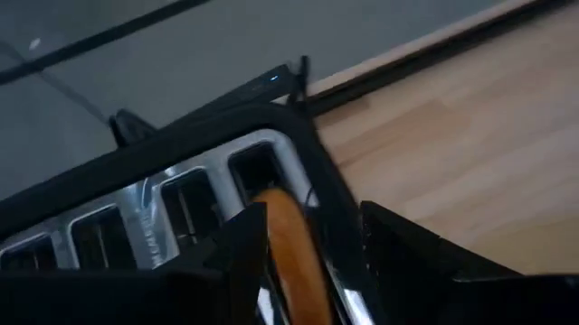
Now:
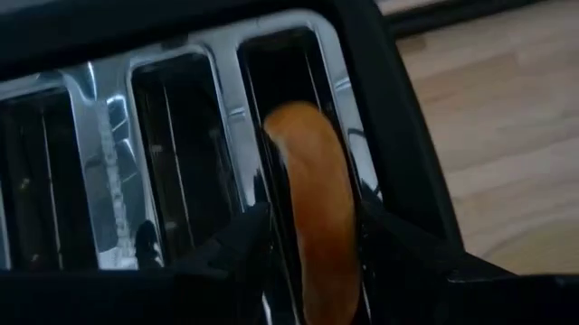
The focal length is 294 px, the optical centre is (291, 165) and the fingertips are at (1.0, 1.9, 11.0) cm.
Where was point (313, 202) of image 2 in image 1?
[288, 256]
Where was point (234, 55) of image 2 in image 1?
[224, 166]
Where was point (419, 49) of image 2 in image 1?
[365, 107]
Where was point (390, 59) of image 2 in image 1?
[317, 152]
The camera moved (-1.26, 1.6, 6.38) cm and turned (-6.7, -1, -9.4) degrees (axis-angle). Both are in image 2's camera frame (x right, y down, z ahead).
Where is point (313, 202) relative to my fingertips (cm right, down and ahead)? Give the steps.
Same point in image 1: (288, 256)
Lens distortion: small
Without the rotation = (288, 256) rotated by (6.7, 1, 9.4) degrees = (281, 218)
Parallax in x = 281 − 313 = -32 px
Pixels from centre = 281 − 291 = -10 px
Depth = (focal length × move right − pixels from centre × move ahead) ÷ parallax = (294 × (-1.26) − (-10) × 6.38) ÷ (-32) = (-370.44 − (-63.8)) ÷ (-32) = -306.64 ÷ (-32) = 9.6 cm
Right of the camera = (x − centre x) × depth ÷ focal length = (313 − 291) × 9.6 ÷ 294 = 0.7 cm
Down from the camera = (y − centre y) × depth ÷ focal length = (202 − 165) × 9.6 ÷ 294 = 1.2 cm
From the fingertips = (right, down, depth) − fingertips = (0.7, 1.2, 9.6) − (1.0, 1.9, 11.0) = (-0.3, -0.7, -1.4) cm
Would the fingertips close on that exact spot? maybe
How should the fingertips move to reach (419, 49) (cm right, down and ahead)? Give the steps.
Same point in image 1: (365, 107)
Lens distortion: small
Without the rotation = (365, 107) rotated by (6.7, 1, 9.4) degrees = (384, 84)
Parallax in x = 384 − 419 = -35 px
Pixels from centre = 384 − 291 = 93 px
Depth = (focal length × move right − pixels from centre × move ahead) ÷ parallax = (294 × (-1.26) − 93 × 6.38) ÷ (-35) = (-370.44 − 593.34) ÷ (-35) = -963.78 ÷ (-35) = 27.5 cm
Right of the camera ≈ 12.1 cm
Down from the camera ≈ -11.0 cm
From the fingertips = (right, down, depth) − fingertips = (12.1, -11.0, 27.5) − (1.0, 1.9, 11.0) = (11.1, -12.9, 16.5) cm
Would the fingertips close on that exact spot? no
